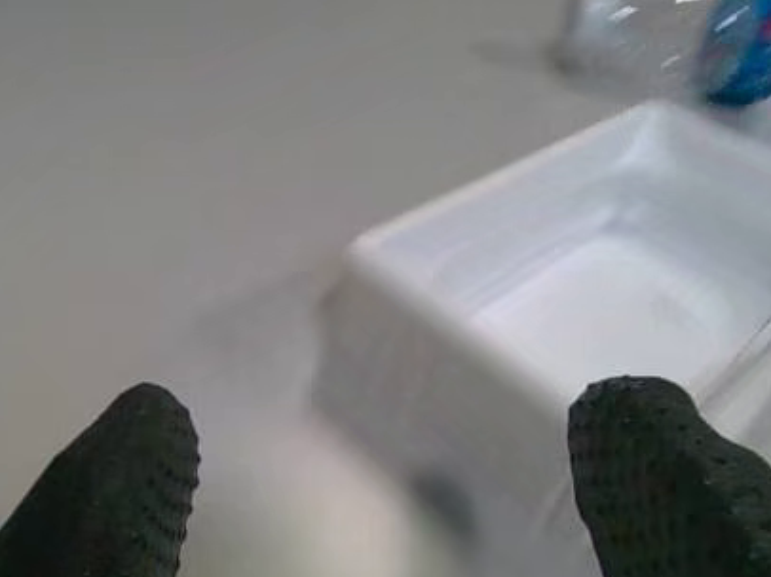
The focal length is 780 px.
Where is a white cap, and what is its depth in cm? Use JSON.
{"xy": [597, 0], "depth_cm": 33.6}
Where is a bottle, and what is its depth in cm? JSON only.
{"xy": [722, 40], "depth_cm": 33.5}
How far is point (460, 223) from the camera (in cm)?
20.5
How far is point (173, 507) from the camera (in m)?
0.086
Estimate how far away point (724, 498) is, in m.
0.070
